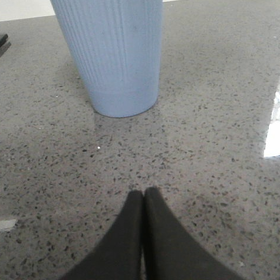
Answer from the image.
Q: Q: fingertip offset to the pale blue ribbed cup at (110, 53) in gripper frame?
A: You'd move 2.2 cm to the left, 5.3 cm up and 9.6 cm forward.
